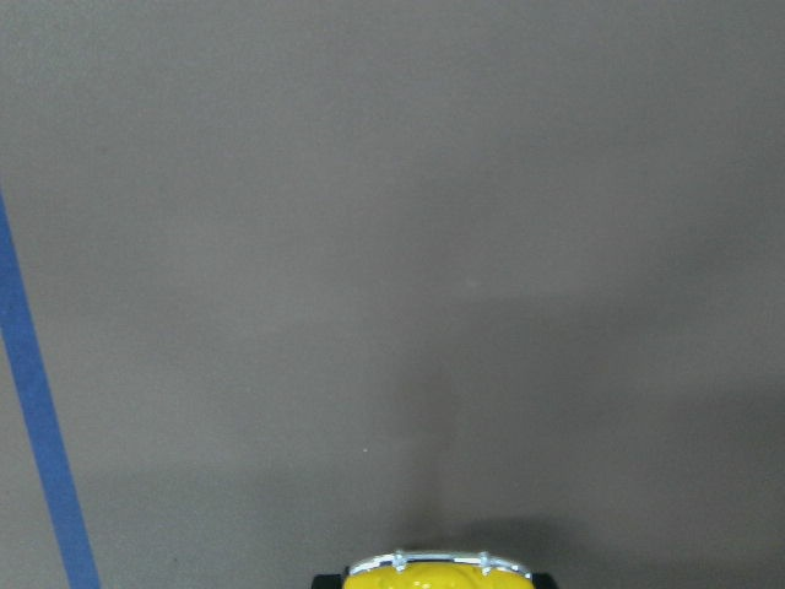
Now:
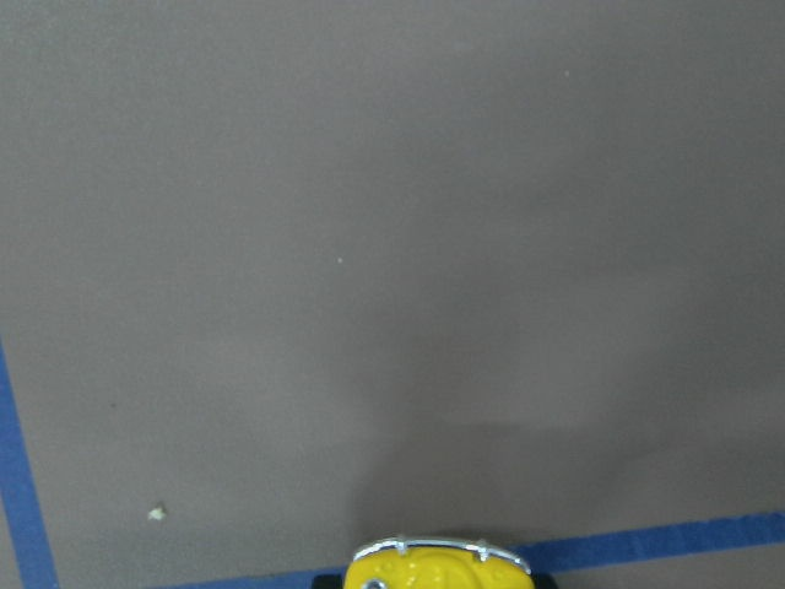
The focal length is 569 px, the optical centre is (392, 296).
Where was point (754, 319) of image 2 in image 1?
[707, 493]
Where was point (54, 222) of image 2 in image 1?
[125, 415]
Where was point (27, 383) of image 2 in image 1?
[101, 540]
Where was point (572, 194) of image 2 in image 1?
[560, 397]
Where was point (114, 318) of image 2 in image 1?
[175, 490]
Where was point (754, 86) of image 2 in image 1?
[715, 313]
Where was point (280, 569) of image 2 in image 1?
out of view
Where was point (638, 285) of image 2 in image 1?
[612, 467]
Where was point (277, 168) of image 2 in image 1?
[315, 374]
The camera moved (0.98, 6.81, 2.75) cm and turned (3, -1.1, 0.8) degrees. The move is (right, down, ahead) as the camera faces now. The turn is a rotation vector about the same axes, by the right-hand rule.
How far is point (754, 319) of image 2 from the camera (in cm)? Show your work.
In image 1: (707, 493)
Lens distortion: small
Corrected for the turn = (707, 493) rotated by (-3, 1.1, -0.8) degrees = (731, 525)
Disparity in y = 525 - 319 = 206 px
Pixels from centre = 525 - 296 = 229 px
Depth = (focal length · move down - pixels from centre · move ahead) / disparity = (569 · 6.81 - 229 · 2.75) / 206 = (3874.89 - 629.75) / 206 = 3245.14 / 206 = 15.8 cm
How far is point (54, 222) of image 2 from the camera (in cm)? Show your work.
In image 1: (125, 415)
Lens distortion: small
Corrected for the turn = (125, 415) rotated by (-3, 1.1, -0.8) degrees = (137, 449)
Disparity in y = 449 - 222 = 227 px
Pixels from centre = 449 - 296 = 153 px
Depth = (focal length · move down - pixels from centre · move ahead) / disparity = (569 · 6.81 - 153 · 2.75) / 227 = (3874.89 - 420.75) / 227 = 3454.14 / 227 = 15.2 cm
